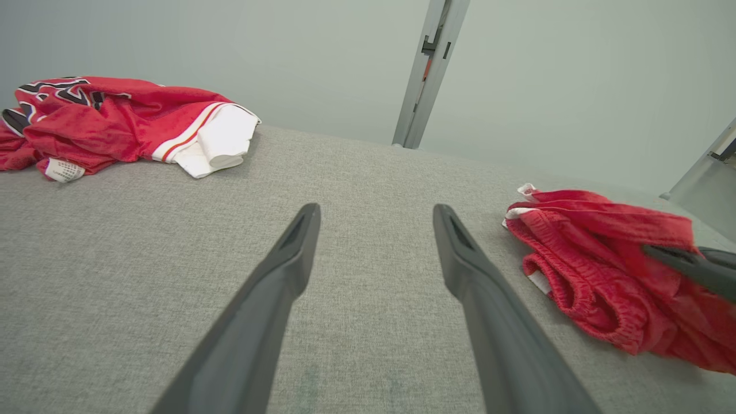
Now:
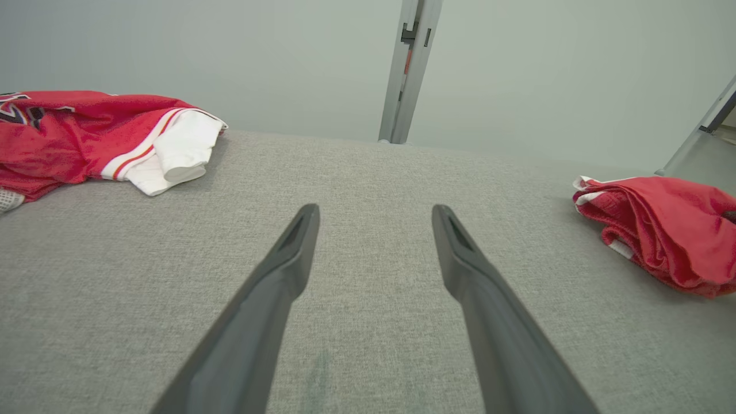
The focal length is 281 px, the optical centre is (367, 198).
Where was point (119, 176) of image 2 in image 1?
[168, 158]
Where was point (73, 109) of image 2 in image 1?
[130, 96]
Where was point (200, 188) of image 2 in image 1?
[239, 175]
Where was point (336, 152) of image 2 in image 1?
[357, 152]
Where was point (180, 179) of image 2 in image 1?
[221, 165]
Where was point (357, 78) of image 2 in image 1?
[377, 84]
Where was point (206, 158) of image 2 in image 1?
[245, 149]
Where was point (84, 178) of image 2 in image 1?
[136, 158]
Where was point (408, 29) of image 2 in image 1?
[429, 41]
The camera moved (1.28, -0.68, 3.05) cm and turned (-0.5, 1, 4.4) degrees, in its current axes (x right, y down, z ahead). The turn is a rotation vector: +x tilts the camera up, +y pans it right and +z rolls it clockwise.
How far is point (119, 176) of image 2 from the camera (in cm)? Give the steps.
Match in image 1: (168, 158)
Lens distortion: too large to triangulate
Estimated depth ≈ 23.8 cm
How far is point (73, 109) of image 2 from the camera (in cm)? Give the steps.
Match in image 1: (130, 96)
Lens distortion: too large to triangulate
Estimated depth ≈ 24.0 cm
